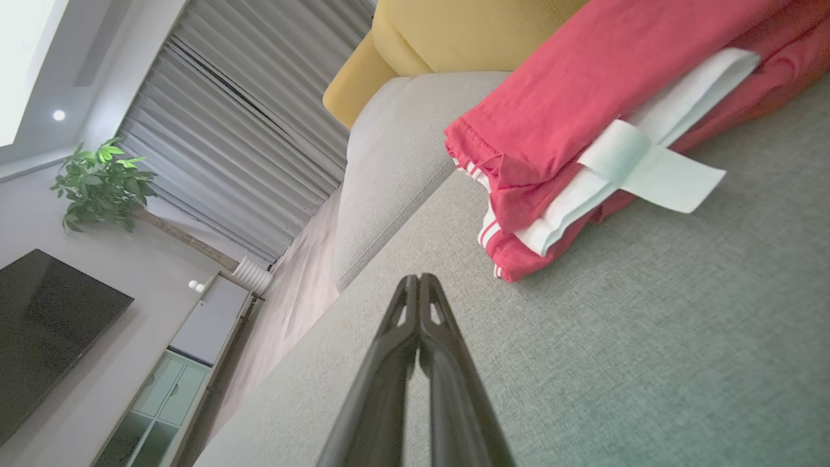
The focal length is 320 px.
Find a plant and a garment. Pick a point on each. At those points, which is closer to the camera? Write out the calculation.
Plant: pixel (104, 181), depth: about 250.8 cm
Garment: pixel (583, 110), depth: about 16.5 cm
Comparison: 16.5 < 250.8
Closer: garment
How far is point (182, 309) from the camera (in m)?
2.761
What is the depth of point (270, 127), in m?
3.328
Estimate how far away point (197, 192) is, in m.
3.538
